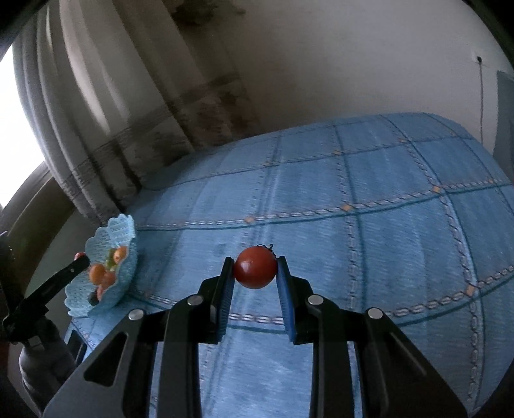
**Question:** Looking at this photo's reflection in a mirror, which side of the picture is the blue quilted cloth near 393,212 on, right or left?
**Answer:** left

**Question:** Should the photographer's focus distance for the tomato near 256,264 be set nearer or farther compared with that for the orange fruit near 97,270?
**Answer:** nearer

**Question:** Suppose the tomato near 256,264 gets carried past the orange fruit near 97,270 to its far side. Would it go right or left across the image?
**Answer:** left

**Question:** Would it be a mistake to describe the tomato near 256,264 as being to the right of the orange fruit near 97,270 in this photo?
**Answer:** no

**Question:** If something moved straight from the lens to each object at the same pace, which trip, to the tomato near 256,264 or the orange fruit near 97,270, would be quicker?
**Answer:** the tomato

